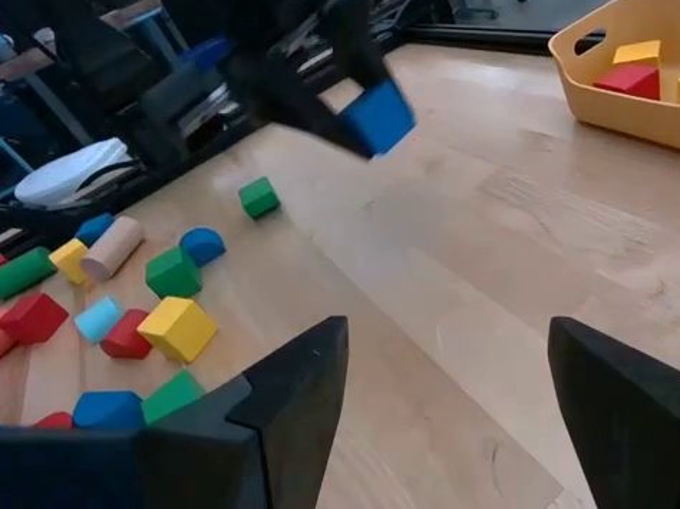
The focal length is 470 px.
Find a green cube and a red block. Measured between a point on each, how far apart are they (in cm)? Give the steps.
Green cube: at (174, 273), depth ≈ 34.8 cm
Red block: at (33, 320), depth ≈ 38.2 cm
Difference in the image plane ≈ 14.0 cm
Depth difference = 38.2 - 34.8 = 3.4 cm
Straight-line distance = √(difference in the image plane² + depth difference²) = √(14.0² + 3.4²) = 14.4 cm
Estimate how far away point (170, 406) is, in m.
0.25
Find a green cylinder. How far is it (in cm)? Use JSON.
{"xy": [26, 270], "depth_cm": 46.5}
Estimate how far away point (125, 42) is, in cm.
49.4
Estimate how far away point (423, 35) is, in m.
0.63
